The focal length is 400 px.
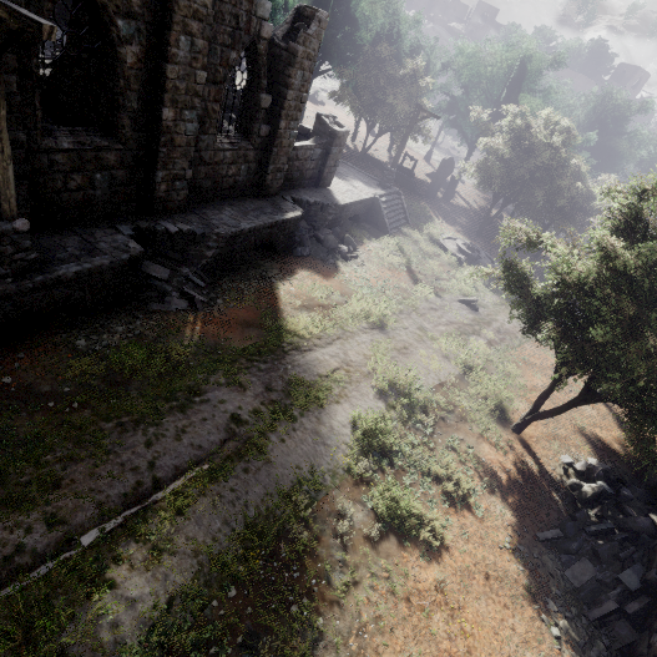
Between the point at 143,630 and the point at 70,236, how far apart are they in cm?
871

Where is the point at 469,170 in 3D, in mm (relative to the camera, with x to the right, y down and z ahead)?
(9404, -10581, 26874)

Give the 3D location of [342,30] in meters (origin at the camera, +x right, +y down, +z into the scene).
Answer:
(1.09, -24.10, 32.63)

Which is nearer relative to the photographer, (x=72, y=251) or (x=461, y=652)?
(x=461, y=652)

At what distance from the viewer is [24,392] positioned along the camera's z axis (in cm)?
759

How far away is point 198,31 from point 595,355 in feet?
39.9

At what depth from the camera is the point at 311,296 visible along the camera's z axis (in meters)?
14.7

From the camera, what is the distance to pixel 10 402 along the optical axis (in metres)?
7.34

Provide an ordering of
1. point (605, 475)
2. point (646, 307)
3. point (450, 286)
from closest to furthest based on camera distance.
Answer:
1. point (646, 307)
2. point (605, 475)
3. point (450, 286)

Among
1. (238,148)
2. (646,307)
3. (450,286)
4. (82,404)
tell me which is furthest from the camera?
(450,286)

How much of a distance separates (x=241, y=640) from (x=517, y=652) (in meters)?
5.04

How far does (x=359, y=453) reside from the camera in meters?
9.47

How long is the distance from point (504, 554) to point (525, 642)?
1.67m

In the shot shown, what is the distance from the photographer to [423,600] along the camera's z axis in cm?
724

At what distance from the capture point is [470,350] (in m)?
14.7

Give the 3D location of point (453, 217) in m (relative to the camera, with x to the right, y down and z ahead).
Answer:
(10.11, -9.01, 32.59)

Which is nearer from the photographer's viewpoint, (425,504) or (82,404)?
(82,404)

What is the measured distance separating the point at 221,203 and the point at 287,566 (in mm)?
12018

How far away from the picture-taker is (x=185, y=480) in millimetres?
7342

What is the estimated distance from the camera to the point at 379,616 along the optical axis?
22.0 ft

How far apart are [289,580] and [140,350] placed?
19.0 feet

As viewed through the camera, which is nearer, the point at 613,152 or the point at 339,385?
the point at 339,385

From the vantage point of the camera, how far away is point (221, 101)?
12.2m
